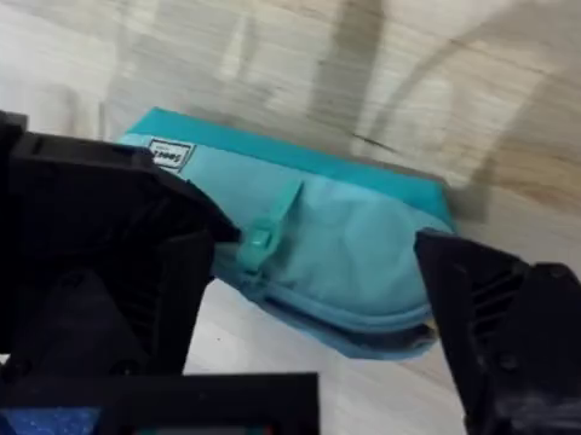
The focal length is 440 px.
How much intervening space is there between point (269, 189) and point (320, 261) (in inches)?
2.05

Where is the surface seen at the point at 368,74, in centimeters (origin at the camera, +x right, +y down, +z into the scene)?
(4.5, -8.3, 25.4)

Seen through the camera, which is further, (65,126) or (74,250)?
(65,126)

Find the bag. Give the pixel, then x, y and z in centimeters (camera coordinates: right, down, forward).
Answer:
[343, 254], at (2.6, 1.8, 21.8)

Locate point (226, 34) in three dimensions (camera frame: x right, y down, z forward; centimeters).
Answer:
(-4.1, -11.9, 28.7)

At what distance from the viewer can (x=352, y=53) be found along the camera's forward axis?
0.836 feet

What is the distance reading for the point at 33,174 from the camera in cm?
16.5

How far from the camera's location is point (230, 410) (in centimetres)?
9.4

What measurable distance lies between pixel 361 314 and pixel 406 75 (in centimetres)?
13.6

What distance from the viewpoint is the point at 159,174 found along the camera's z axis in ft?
0.627

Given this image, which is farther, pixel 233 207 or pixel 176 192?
pixel 233 207

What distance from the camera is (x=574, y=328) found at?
0.116 m

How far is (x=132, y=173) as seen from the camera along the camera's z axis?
0.178 metres

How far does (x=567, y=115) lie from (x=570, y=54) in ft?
0.095

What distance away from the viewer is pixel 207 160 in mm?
256

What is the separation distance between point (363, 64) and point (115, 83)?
0.635ft

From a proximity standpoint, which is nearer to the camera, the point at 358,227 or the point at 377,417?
the point at 358,227

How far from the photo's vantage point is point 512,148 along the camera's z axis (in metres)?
0.230
